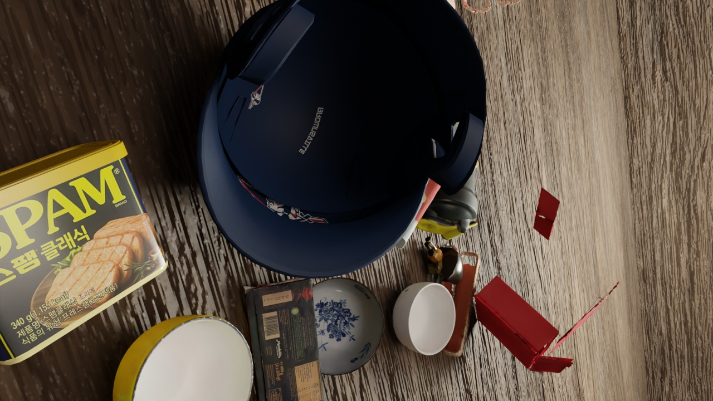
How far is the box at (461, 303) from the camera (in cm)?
86.9
